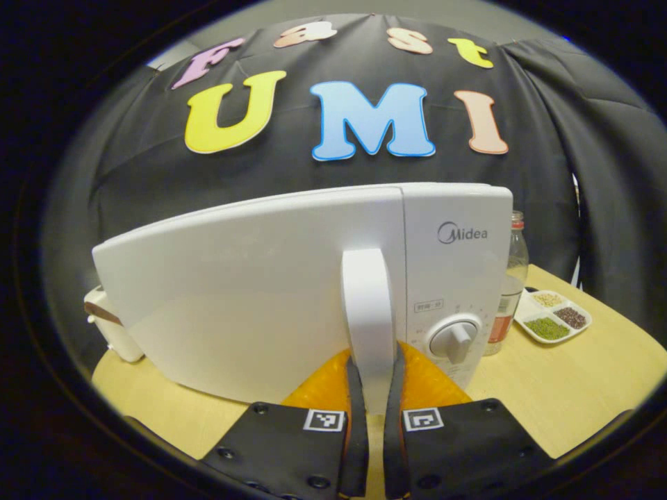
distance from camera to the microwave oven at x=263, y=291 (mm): 127
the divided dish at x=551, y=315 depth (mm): 235
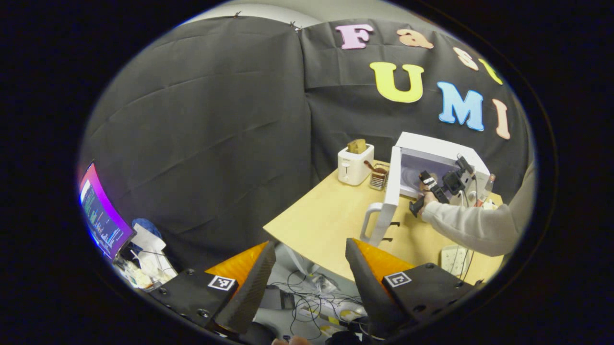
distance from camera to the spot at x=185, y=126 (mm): 504
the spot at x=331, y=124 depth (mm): 1072
